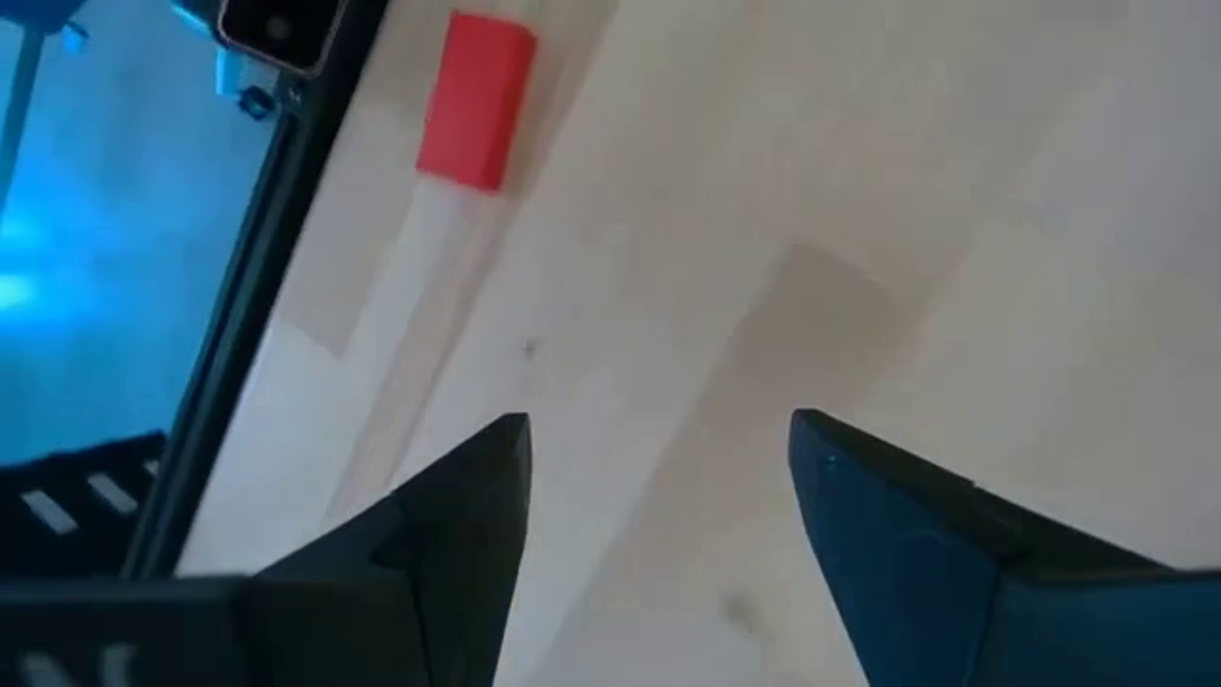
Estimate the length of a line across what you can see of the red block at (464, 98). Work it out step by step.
Physical size ≈ 3.5 cm
Opposite edges: (434, 91), (519, 111)
Apparent size = √((519 − 434)² + (111 − 91)²) = 87 px
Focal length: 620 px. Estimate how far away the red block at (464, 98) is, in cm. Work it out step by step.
Depth = focal length × physical size ÷ apparent size = 620 × 3.5 ÷ 87 = 24.9 cm
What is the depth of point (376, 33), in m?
0.267
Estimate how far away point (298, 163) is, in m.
0.275
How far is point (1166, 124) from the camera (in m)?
0.173
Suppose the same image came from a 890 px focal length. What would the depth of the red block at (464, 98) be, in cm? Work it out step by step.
Depth = focal length × physical size ÷ apparent size = 890 × 3.5 ÷ 87 = 35.8 cm
